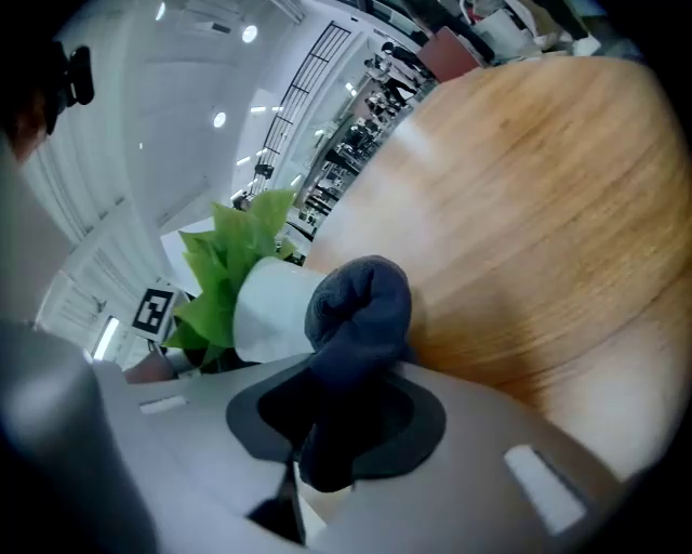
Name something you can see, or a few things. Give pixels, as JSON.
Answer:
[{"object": "small white flower pot", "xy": [271, 311]}, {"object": "bunched dark grey-blue cloth", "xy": [362, 306]}]

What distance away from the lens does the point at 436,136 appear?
9.82 inches

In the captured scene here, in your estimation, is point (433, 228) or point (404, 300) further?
point (433, 228)

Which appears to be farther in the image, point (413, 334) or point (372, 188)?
point (372, 188)

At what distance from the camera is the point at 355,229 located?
42.0cm

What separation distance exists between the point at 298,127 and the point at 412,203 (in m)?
6.866

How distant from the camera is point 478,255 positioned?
104 mm

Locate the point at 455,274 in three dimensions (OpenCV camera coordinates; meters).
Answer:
(0.090, 0.002, 0.117)

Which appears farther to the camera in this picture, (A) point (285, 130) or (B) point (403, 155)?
(A) point (285, 130)

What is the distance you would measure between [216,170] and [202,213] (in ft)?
7.699

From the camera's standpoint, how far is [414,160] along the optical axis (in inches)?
11.47

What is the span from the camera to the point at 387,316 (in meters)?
0.077

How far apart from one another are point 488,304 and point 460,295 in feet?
0.074

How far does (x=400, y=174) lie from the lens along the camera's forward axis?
32.4 cm

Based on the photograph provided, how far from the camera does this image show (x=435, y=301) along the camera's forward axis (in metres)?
0.124

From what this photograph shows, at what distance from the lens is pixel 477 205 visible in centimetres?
12.0

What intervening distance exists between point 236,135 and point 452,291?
8462mm

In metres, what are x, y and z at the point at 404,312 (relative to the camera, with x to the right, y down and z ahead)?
(0.030, 0.020, 0.077)
